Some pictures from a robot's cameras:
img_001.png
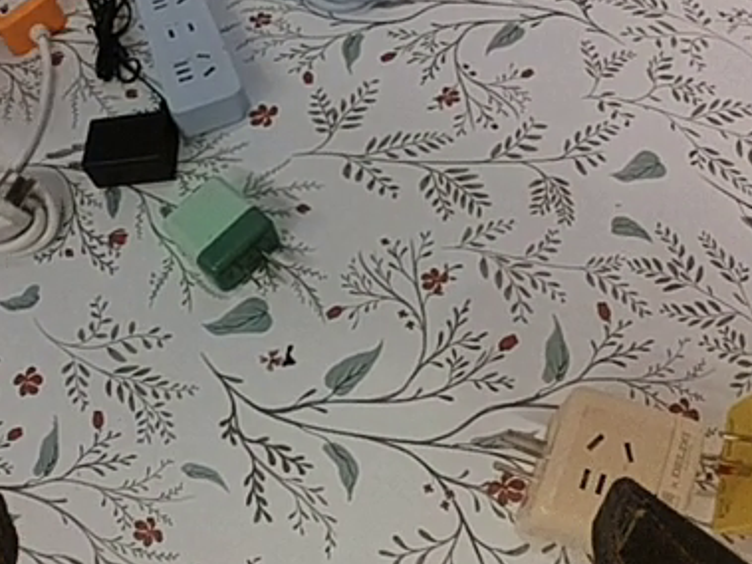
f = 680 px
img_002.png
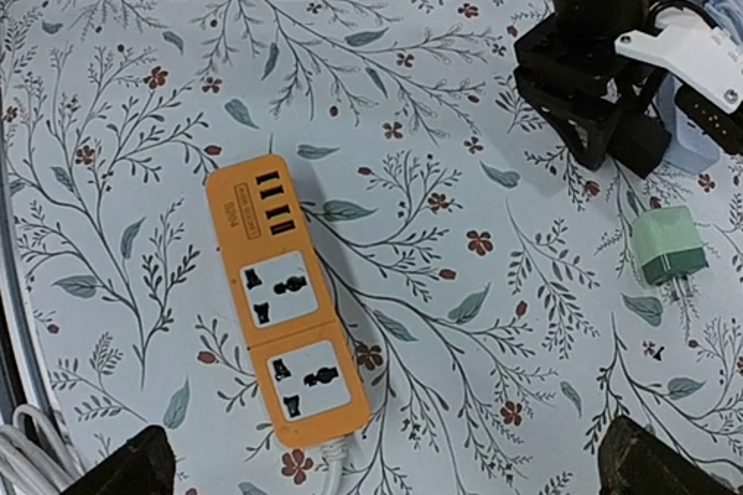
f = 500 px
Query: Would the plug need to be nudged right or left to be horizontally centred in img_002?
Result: Left.
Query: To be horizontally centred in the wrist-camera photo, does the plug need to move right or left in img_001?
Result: Left.
